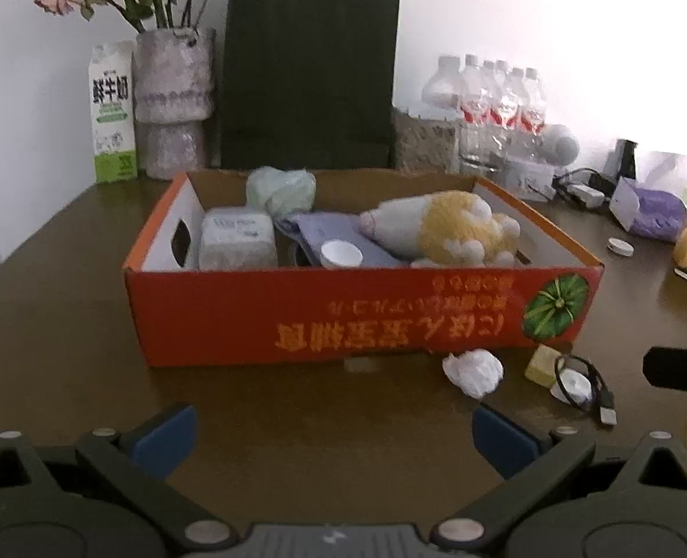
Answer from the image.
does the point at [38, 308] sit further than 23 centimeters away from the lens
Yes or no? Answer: Yes.
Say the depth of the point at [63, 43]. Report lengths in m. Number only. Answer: 0.587
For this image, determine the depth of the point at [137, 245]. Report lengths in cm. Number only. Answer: 25.4
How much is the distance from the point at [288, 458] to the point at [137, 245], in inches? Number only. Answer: 6.3
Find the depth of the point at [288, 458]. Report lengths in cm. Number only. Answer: 21.3
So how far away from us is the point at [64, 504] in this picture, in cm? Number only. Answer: 5.5
